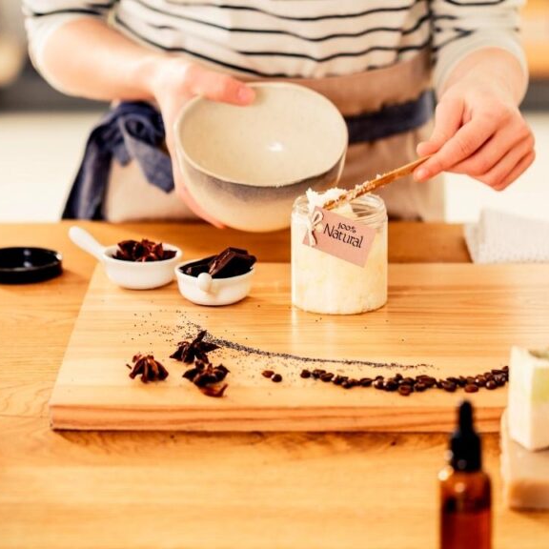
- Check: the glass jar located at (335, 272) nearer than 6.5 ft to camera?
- Yes.
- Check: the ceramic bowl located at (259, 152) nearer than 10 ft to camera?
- Yes.
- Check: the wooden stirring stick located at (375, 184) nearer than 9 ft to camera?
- Yes.
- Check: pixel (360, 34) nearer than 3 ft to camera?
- No.
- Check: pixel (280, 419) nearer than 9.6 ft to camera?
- Yes.
